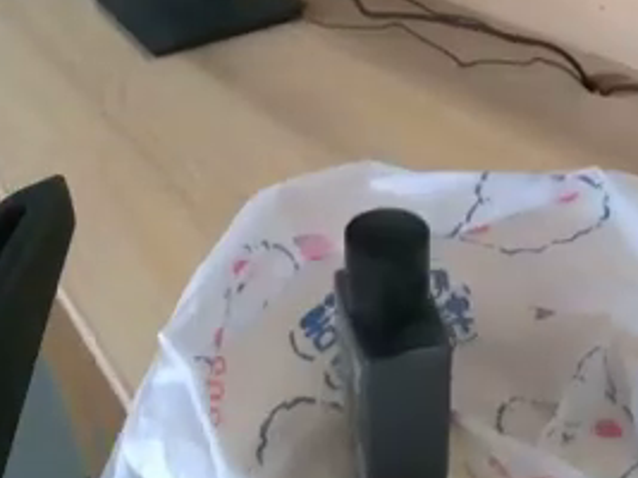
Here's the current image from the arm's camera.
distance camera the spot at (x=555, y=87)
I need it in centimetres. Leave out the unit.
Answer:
66
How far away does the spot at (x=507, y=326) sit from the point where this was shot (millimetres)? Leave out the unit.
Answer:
411
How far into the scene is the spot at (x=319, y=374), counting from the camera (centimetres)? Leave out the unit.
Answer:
40
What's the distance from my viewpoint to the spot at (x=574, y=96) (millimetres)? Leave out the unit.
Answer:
644
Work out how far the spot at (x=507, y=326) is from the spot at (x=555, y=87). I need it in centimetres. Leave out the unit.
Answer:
32
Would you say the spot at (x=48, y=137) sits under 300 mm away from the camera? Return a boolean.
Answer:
false
